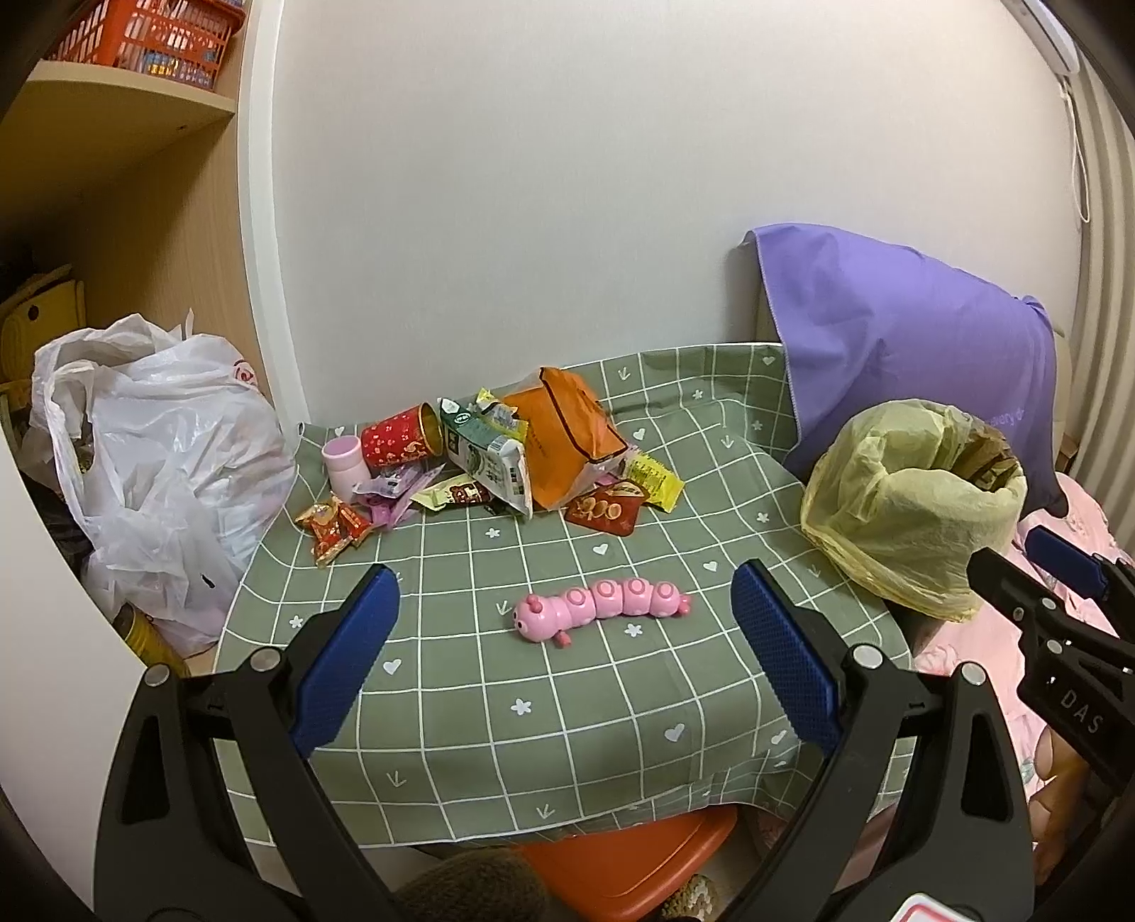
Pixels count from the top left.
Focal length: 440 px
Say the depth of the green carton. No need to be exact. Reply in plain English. From where the picture was taken, the green carton is about 42 cm away.
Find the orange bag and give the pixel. (x=568, y=437)
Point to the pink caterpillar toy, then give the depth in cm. (x=604, y=607), 32 cm
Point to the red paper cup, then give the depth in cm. (x=398, y=444), 45 cm
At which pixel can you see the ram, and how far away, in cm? I can't tell, because I don't see any ram.
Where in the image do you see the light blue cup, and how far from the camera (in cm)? This image doesn't seem to have a light blue cup in it.
